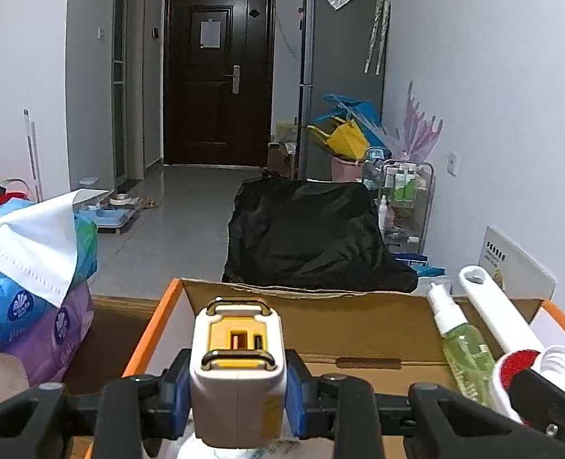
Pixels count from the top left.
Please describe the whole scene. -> A black gripper holds a white and yellow object with metal loops above an open cardboard box in a home. A green-tinted bottle and a white-handled item are at the right side of the box, and a black bag sits behind it. Further back are a grey floor, a rack of household items and a dark door.
Please give distance of the surface at (403, 247) from the dark door at pixel (218, 73). In m, please. Answer in JSON. -> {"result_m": 3.15}
Is the camera more than 6 m away from the dark door at pixel (218, 73)? Answer in JSON. -> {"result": false}
What distance is the surface at (520, 193) from the camera at, in m? Answer in JSON. -> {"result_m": 1.13}
For this image, determine the depth of the point at pixel (236, 376). In m, please. Answer in JSON. -> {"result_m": 0.12}
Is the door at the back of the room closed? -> Yes, the dark door at the back is closed.
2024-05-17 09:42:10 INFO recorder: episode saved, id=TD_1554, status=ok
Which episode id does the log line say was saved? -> The saved episode id is TD_1554.
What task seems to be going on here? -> The gripper seems to be moving an object into or out of an open cardboard box.
